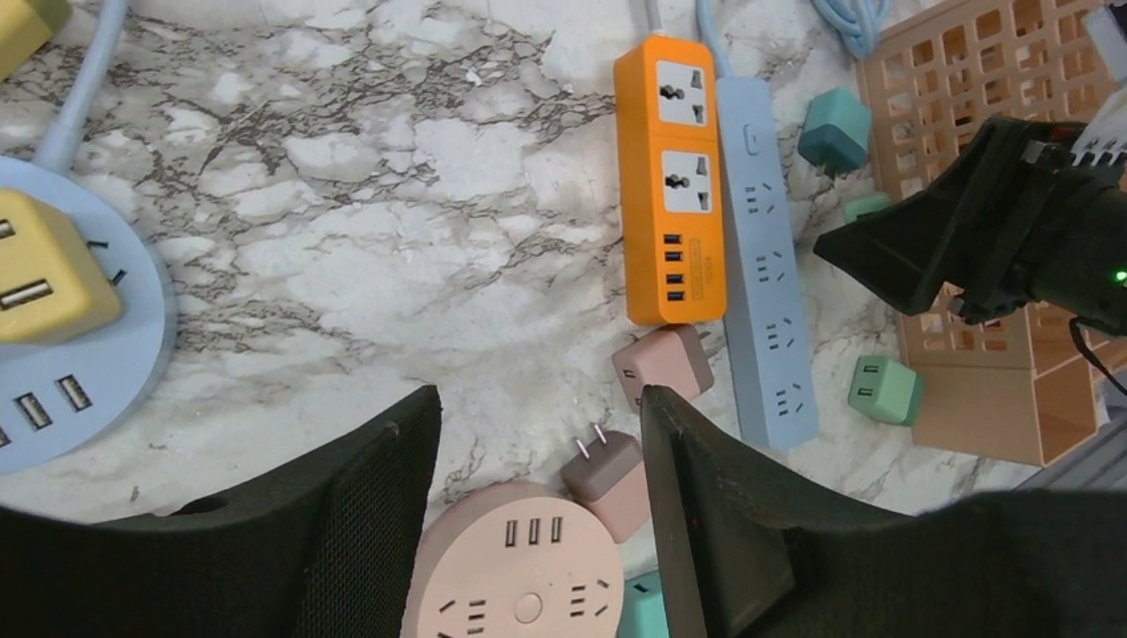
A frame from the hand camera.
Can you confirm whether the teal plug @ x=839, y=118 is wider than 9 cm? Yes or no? No.
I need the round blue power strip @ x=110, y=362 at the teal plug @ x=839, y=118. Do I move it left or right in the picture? right
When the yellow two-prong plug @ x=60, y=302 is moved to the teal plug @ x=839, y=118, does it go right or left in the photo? right
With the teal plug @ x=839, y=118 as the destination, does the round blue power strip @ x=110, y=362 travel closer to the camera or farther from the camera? farther
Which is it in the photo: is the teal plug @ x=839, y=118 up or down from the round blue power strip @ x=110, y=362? up
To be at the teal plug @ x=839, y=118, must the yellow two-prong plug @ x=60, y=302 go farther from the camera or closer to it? farther
